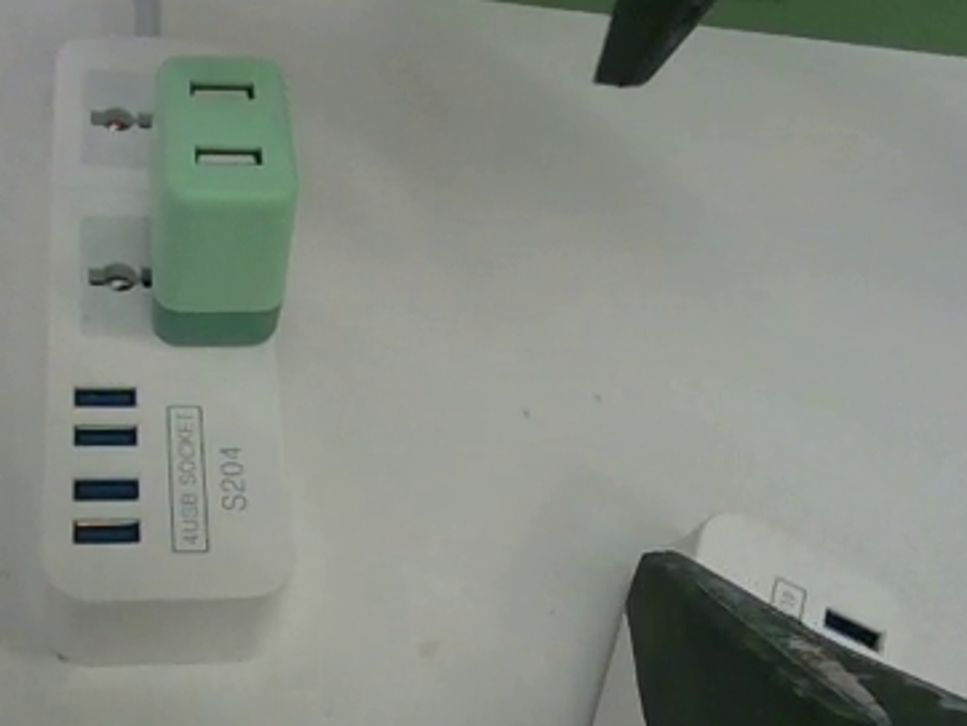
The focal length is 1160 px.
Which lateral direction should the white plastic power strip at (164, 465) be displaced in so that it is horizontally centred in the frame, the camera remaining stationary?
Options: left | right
right
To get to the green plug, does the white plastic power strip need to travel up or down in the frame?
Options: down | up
up
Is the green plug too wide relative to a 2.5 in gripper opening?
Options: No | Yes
No
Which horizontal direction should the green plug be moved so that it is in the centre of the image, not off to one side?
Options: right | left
right
